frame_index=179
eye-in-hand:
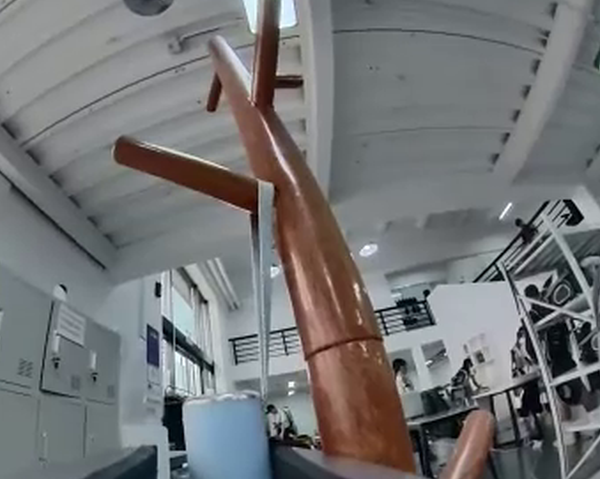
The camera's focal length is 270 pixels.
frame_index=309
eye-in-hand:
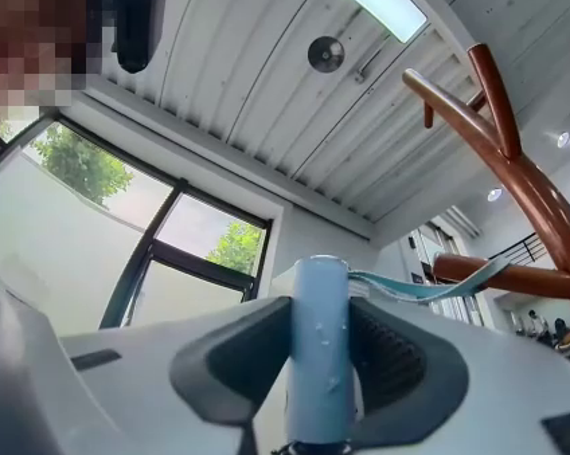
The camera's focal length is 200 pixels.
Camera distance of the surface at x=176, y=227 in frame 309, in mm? 1716 mm
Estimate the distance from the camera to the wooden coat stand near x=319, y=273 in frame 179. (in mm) 110 mm
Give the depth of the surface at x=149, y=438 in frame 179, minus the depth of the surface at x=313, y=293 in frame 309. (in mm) 1046 mm
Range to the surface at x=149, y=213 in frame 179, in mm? 2009 mm
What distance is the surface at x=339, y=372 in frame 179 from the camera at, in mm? 86 mm
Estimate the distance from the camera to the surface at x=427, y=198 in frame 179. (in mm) 2502 mm
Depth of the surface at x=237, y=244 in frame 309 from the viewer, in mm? 1946 mm
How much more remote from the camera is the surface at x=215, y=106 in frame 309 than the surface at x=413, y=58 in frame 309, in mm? 598 mm
